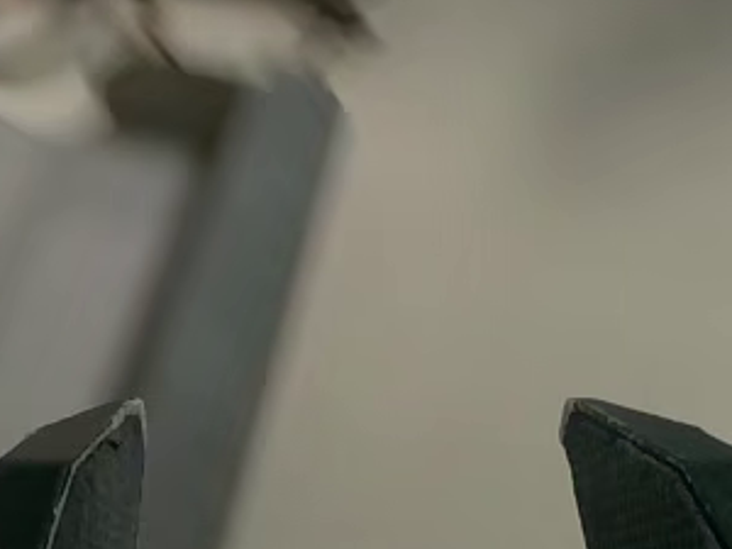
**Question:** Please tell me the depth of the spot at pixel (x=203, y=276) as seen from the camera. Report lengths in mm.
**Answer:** 178 mm

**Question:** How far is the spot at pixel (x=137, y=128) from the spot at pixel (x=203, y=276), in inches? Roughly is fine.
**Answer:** 3 in

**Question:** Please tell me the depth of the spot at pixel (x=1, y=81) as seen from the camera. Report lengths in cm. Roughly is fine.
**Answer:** 26 cm

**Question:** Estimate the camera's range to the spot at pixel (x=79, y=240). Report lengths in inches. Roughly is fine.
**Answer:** 9 in

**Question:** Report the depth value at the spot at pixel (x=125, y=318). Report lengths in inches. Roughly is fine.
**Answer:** 8 in

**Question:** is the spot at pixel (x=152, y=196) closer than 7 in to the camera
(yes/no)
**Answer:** No

